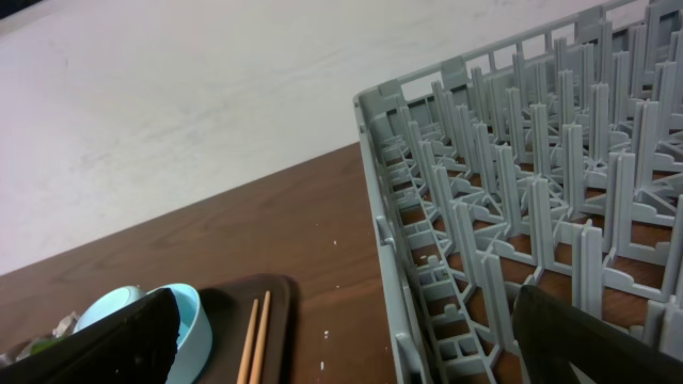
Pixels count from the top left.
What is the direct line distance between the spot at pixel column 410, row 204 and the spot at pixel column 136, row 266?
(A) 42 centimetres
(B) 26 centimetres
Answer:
A
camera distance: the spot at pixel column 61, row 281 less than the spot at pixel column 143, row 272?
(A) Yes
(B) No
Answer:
B
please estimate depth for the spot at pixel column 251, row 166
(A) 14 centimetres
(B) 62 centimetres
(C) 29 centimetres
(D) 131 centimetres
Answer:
B
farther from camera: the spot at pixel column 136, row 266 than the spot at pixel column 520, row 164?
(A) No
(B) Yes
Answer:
B
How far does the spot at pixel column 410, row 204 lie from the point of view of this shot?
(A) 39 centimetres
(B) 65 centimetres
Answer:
A
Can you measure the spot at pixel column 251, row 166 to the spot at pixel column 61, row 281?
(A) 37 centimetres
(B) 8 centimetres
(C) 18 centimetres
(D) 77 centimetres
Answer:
A
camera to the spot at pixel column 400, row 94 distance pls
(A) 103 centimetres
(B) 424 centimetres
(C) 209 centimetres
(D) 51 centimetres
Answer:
D
